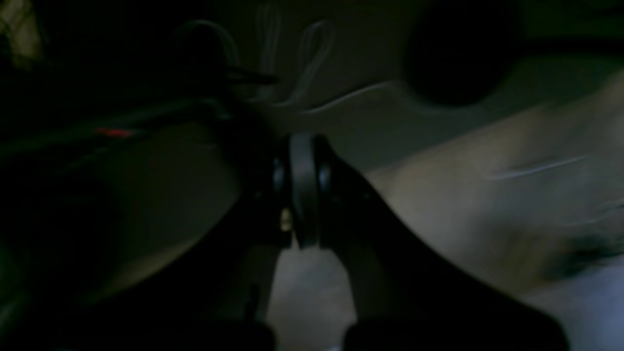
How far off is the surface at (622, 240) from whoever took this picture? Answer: Roughly 0.142 metres.
